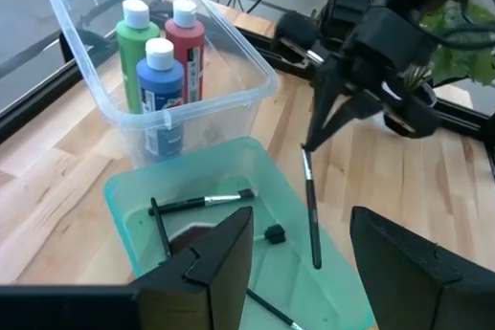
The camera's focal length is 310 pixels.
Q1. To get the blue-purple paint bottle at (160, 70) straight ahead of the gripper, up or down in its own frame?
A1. It's up.

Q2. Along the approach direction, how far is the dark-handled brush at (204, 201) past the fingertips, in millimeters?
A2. 261 millimeters from the fingertips.

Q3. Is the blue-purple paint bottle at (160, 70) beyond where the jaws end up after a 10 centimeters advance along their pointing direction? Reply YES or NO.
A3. YES.

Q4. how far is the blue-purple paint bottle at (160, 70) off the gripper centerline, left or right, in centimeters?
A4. Should be 13.5 centimeters left.

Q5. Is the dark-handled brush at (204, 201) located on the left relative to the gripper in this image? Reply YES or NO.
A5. YES.

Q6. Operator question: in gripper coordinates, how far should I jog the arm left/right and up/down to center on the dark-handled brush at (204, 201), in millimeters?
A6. Move 104 millimeters left and 125 millimeters down.

